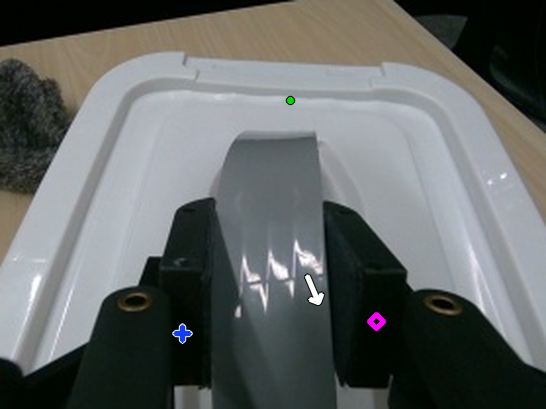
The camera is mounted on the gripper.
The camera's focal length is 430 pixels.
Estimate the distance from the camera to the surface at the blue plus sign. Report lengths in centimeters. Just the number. 7.3
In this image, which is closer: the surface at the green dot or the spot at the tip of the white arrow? spot at the tip of the white arrow
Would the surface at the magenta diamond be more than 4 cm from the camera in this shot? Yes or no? yes
